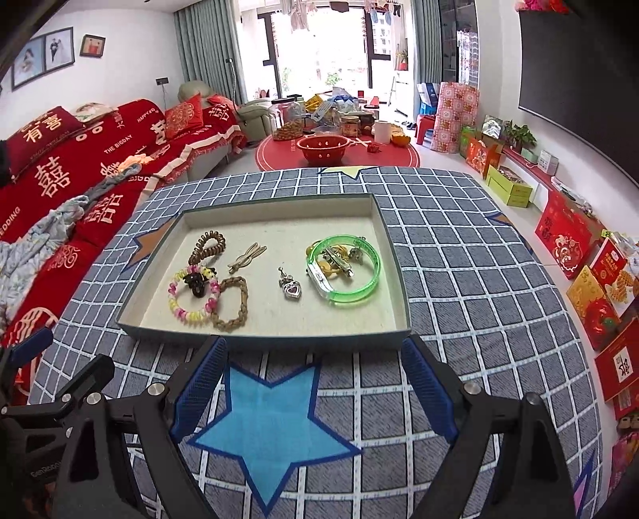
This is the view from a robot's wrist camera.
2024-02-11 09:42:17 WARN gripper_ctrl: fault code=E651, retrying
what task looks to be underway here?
Handling or sorting small jewelry
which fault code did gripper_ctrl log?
The logged fault code is E651.
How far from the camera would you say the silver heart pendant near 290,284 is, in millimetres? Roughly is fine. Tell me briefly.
Its depth is about 251 mm.
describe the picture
A two-jawed gripper faces a shallow tray of bracelets and small accessories on a checked, star-patterned surface, with a living room full of red sofa covers and gift boxes behind it.
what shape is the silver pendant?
It's heart-shaped.
